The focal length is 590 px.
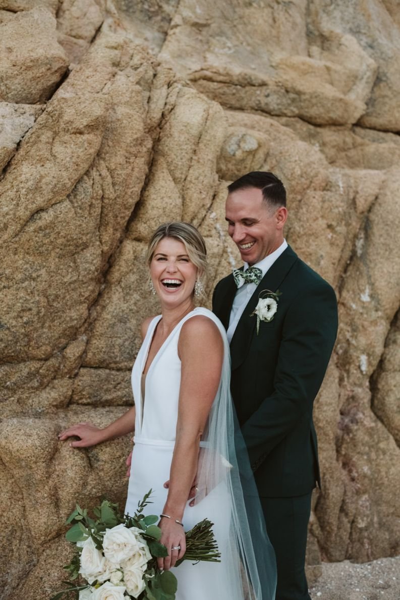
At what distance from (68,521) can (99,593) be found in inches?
18.9

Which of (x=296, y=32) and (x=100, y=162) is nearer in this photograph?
(x=100, y=162)

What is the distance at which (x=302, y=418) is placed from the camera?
13.5 feet

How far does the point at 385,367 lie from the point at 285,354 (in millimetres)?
3398

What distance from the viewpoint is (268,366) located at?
408 cm

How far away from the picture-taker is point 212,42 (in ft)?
25.5

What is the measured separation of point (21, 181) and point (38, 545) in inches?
120

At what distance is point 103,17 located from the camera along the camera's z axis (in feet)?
22.6

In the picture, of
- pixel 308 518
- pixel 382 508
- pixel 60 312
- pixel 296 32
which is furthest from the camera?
pixel 296 32

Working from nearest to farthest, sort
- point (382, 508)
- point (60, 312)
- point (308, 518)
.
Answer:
point (308, 518) < point (60, 312) < point (382, 508)

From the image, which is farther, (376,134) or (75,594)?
(376,134)

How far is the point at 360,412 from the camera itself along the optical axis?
6742mm

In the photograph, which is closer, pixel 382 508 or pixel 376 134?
pixel 382 508

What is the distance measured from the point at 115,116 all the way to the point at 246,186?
1863 millimetres

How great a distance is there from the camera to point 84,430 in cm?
501

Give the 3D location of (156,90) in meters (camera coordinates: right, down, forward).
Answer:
(-0.45, -2.16, 6.14)

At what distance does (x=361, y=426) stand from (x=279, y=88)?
4.44 metres

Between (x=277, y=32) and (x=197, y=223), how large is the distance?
11.6 feet

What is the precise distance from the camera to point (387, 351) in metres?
6.93

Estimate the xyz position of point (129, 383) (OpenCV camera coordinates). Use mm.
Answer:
(-678, 804, 5711)

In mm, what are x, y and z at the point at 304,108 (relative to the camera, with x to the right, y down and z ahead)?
(1400, -2563, 7973)

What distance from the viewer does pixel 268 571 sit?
387cm

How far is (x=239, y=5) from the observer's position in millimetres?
7938
